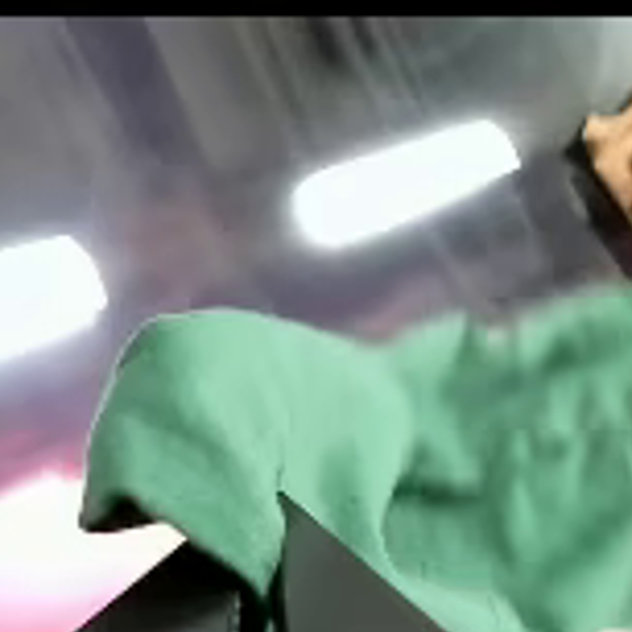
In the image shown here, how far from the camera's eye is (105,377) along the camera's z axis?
21.96 inches

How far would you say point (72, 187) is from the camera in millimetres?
581

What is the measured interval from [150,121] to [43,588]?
0.298 meters

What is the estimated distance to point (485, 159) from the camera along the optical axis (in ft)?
2.784

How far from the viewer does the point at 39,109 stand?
0.583m

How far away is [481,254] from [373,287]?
0.429ft

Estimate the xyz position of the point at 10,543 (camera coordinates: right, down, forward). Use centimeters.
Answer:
(-15.6, 11.6, 49.4)

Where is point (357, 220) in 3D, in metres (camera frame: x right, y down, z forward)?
(0.030, -0.069, 0.728)

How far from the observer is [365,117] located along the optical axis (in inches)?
30.21

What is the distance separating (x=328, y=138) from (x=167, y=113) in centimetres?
13.8

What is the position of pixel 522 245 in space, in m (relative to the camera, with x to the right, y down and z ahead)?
(0.172, -0.058, 0.847)

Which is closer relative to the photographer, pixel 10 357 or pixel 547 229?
pixel 10 357

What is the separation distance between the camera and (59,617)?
499 millimetres

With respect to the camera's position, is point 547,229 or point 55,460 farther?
point 547,229

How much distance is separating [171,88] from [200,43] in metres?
0.052

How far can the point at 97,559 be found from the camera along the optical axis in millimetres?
522

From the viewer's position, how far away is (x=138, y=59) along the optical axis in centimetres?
64.3

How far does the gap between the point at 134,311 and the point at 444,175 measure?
325mm

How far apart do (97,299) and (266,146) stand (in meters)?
0.187

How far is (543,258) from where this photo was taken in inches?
33.92
